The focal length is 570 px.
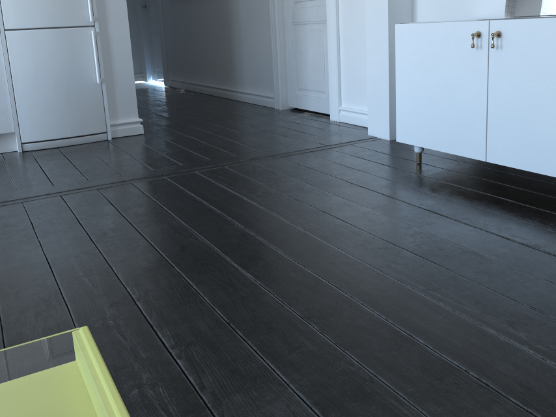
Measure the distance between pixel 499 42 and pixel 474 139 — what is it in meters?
0.44

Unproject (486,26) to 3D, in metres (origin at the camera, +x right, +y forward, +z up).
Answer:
(0.88, 2.35, 0.77)

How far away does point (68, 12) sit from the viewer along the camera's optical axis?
3.79 metres

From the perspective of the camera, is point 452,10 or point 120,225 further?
point 452,10

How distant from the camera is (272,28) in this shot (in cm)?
500

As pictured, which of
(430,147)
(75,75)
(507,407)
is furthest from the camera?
(75,75)

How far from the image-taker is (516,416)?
1149 millimetres

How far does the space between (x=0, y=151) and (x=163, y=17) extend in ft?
14.1

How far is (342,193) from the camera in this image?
8.54 feet

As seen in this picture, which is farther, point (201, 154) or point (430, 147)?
point (201, 154)

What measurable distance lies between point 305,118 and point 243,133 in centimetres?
72

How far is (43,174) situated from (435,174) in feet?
7.05

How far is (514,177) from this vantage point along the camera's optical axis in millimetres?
2689

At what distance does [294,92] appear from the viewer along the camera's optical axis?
5040mm

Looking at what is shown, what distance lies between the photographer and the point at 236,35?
5723 millimetres

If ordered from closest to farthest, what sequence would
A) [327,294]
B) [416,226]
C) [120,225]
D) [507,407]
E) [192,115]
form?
[507,407], [327,294], [416,226], [120,225], [192,115]

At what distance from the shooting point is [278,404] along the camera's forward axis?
122 centimetres

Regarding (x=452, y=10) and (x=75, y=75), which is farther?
(x=75, y=75)

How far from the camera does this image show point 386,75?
3526 millimetres

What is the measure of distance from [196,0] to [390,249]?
5339 mm

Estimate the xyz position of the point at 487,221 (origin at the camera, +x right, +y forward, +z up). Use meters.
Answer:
(0.78, 2.15, -0.05)

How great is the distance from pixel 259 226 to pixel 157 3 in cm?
627

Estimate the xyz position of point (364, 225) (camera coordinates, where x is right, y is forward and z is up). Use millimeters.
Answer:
(330, 2189, -61)
